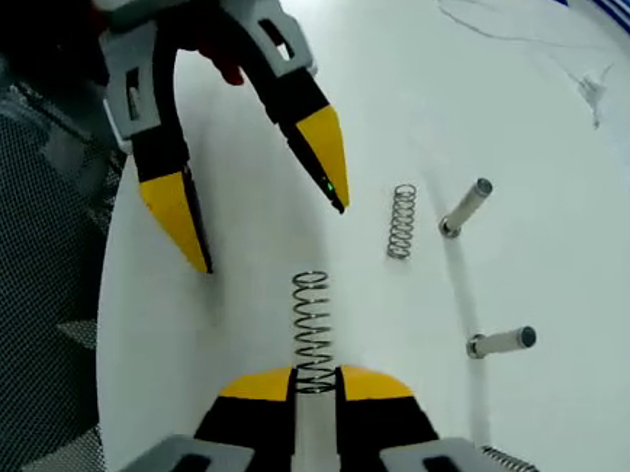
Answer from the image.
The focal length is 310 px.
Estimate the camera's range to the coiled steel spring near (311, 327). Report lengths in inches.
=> The coiled steel spring near (311, 327) has a depth from the camera of 7.1 in.
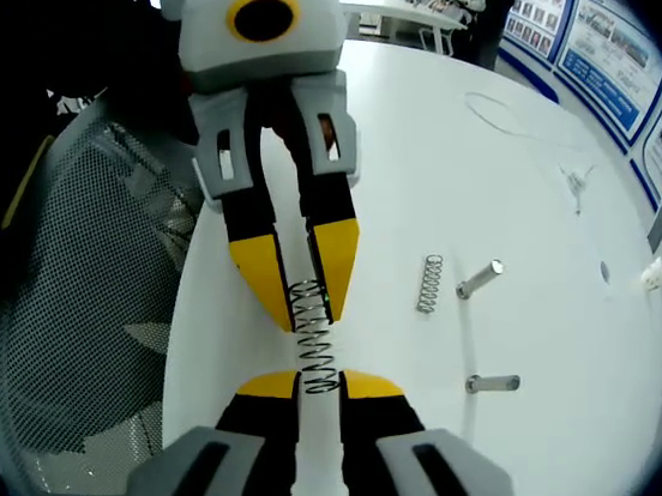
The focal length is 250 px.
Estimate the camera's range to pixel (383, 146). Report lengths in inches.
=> Pixel (383, 146) has a depth from the camera of 11.5 in.
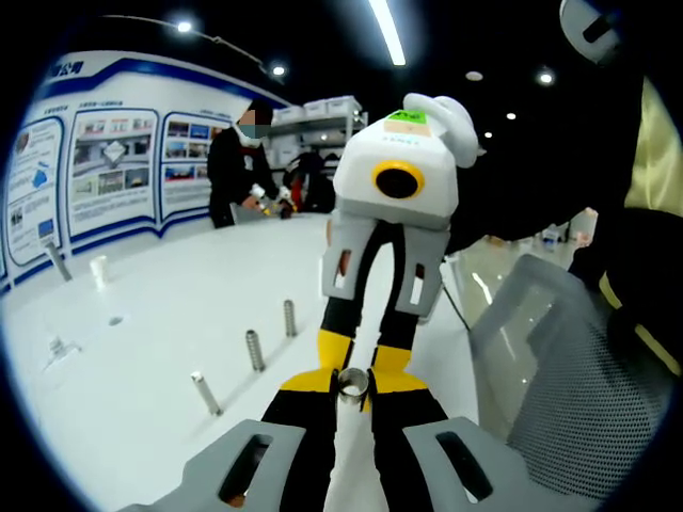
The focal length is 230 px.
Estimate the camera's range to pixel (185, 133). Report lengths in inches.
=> Pixel (185, 133) has a depth from the camera of 61.6 in.
